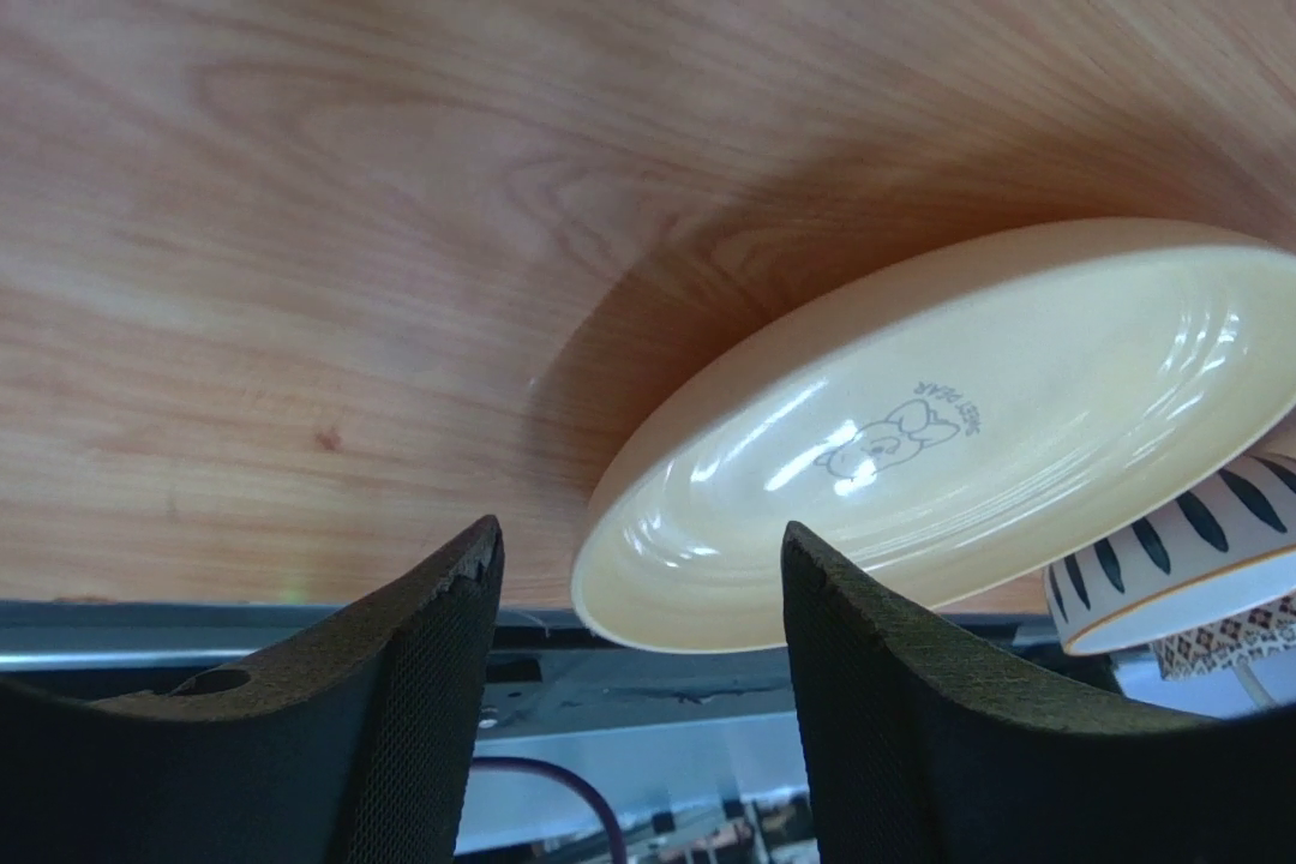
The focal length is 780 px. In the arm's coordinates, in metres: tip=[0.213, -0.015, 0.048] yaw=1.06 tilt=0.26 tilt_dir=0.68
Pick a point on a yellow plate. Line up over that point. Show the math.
Yellow plate: pixel (988, 403)
Spot straight below the gripper: (624, 477)
Error right in the image ≈ 0.110 m
Error up in the image ≈ -0.040 m (as if seen from straight overhead; perspective puts the point's pixel above the landing spot)
Image right, in the arm's axes = (cos(yaw), sin(yaw)) = (cos(1.06), sin(1.06)) = (0.489, 0.872)
Image up, in the arm's axes = (-sin(yaw), cos(yaw)) = (-0.872, 0.489)
Move = error right × image right + error up × image up = 0.110 × (0.489, 0.872) + (-0.040) × (-0.872, 0.489) = (0.089, 0.076) m
Target = tip + move = (0.213, -0.015) + (0.089, 0.076) = (0.302, 0.061) m
Distance to move = √(0.089² + 0.076²) = 0.117 m
Lined up to begin with (within 0.02 m)? 0.117 ≥ 0.02, so no
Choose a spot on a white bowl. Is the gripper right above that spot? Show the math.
White bowl: pixel (1265, 529)
Spot straight below the gripper: (624, 477)
Error right in the image ≈ 0.210 m
Error up in the image ≈ -0.090 m
Image right, in the arm's axes = (cos(yaw), sin(yaw)) = (cos(1.06), sin(1.06)) = (0.489, 0.872)
Image up, in the arm's axes = (-sin(yaw), cos(yaw)) = (-0.872, 0.489)
Move = error right × image right + error up × image up = 0.210 × (0.489, 0.872) + (-0.090) × (-0.872, 0.489) = (0.181, 0.139) m
Target = tip + move = (0.213, -0.015) + (0.181, 0.139) = (0.394, 0.124) m
Distance to move = √(0.181² + 0.139²) = 0.228 m
Lined up (within 0.02 m)? 0.228 ≥ 0.02, so no
